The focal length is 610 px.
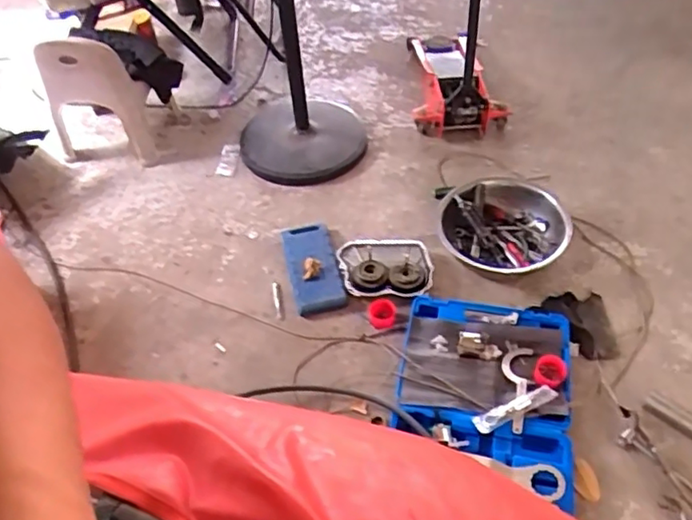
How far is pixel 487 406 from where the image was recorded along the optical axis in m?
1.41

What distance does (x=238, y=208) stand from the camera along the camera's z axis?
77.70 inches

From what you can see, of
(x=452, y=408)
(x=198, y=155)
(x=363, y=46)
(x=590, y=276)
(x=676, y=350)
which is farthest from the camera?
(x=363, y=46)

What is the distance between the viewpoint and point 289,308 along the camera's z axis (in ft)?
5.57

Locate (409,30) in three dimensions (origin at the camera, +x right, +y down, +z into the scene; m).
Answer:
(0.252, -0.916, 2.411)

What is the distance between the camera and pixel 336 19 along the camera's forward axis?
263.9 cm

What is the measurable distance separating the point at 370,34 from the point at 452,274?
4.106 feet

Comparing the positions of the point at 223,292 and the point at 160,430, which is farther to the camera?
the point at 223,292

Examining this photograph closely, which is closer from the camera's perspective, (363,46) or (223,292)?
(223,292)

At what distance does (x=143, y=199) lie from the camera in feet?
6.67

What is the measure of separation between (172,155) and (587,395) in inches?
61.85

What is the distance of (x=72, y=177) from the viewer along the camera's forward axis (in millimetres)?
2134

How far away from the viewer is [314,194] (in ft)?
6.57

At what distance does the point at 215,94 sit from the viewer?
2.37 m

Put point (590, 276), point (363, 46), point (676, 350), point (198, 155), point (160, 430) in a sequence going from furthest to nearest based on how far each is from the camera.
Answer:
point (363, 46), point (198, 155), point (590, 276), point (676, 350), point (160, 430)

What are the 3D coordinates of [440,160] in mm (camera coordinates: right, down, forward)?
(337, -355, 2161)

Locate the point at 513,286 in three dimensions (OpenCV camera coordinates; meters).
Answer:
(0.471, 0.073, 1.709)

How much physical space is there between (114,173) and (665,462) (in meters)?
1.87

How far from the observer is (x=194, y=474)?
474 millimetres

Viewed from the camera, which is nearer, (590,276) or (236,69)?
(590,276)

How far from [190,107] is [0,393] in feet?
7.26

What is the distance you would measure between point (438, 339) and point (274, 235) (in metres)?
0.62

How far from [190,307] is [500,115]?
1.24 m
